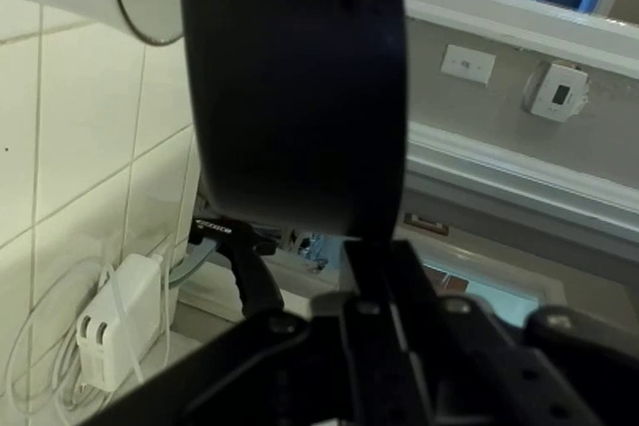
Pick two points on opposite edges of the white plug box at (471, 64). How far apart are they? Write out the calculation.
Actual size: about 11.2 cm
Edge pixels: (444, 57), (491, 70)
Apparent size = sqrt((491 - 444)^2 + (70 - 57)^2) = 49 px
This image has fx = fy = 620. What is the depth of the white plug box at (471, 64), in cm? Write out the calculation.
Distance = focal length * actual size / apparent size = 620 * 11.2 / 49 = 141.7 cm
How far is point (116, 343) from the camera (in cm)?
46.9
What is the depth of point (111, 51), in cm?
39.0
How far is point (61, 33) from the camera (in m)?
0.332
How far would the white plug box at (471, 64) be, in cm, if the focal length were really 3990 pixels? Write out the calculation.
Distance = focal length * actual size / apparent size = 3990 * 11.2 / 49 = 912.0 cm
